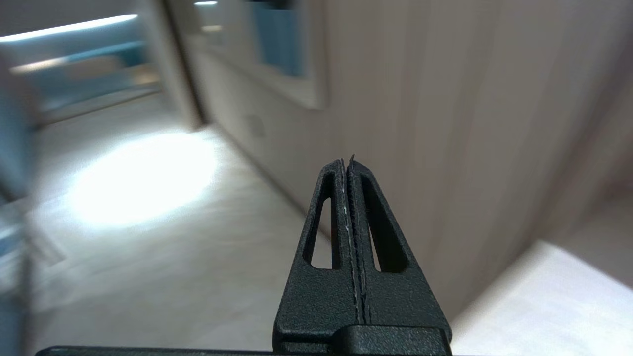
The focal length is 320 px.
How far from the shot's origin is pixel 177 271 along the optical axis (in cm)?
127.5

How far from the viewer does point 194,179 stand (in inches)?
65.06

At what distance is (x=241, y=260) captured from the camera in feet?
4.078

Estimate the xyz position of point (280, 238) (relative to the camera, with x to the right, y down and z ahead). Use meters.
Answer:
(-0.146, 0.222, 1.272)

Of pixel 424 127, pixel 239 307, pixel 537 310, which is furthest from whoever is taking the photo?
pixel 239 307

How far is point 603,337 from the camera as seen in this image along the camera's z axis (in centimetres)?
23.3

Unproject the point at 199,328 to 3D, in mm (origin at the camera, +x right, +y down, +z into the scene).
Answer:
(-401, 498, 1085)

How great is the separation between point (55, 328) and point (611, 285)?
164.9 cm

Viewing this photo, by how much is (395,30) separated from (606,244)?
1.298 ft

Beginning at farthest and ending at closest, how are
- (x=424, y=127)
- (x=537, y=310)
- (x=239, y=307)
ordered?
(x=239, y=307)
(x=424, y=127)
(x=537, y=310)

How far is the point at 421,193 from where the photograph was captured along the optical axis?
0.629 meters

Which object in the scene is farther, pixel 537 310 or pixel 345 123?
pixel 345 123

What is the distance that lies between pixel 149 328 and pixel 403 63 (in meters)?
1.195

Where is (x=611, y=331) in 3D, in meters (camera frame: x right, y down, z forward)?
(0.219, 0.111, 0.236)

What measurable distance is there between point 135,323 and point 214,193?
0.627 m

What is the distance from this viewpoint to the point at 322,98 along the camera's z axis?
756mm

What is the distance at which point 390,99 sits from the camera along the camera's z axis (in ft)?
1.921

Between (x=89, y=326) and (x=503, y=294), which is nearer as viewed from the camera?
(x=503, y=294)

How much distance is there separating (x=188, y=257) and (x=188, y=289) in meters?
0.149

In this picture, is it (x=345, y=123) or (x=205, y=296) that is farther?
(x=205, y=296)

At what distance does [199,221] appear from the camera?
1.439 meters

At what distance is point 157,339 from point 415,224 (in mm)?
979

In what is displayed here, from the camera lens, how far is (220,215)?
143.4 cm
